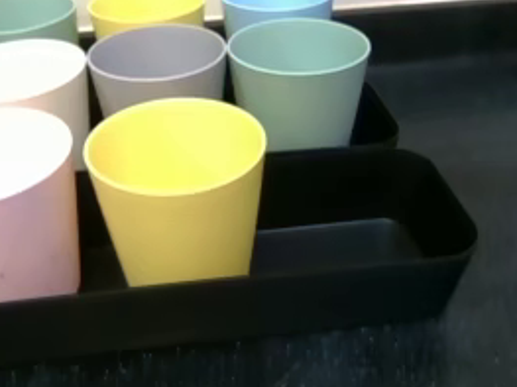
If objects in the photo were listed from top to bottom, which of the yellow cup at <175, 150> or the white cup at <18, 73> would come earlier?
The white cup
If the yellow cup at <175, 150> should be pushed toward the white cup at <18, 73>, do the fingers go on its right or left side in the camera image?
Right
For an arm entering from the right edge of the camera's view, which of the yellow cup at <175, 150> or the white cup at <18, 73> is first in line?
The yellow cup
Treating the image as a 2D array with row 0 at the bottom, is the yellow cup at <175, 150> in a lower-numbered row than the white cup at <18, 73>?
Yes
